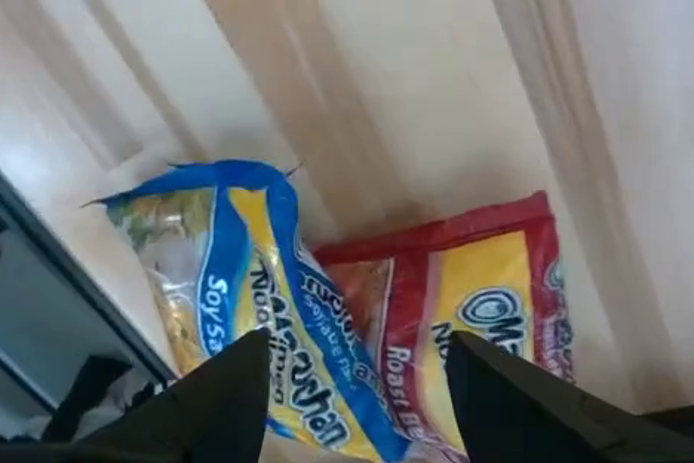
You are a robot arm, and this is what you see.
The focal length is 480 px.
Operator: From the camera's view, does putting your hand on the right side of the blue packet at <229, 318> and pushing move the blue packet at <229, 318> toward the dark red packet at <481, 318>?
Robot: no
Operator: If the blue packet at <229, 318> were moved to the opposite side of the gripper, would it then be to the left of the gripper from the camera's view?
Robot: no
